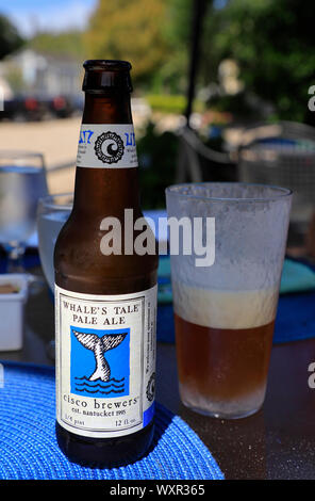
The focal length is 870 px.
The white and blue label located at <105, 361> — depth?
49.2 cm.

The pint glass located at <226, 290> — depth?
53.6 cm.

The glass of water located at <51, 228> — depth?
62.3 cm.

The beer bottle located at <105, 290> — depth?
50.1 cm.

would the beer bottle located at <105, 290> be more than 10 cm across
Nope.

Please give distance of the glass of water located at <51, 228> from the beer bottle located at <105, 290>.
13.6 cm.

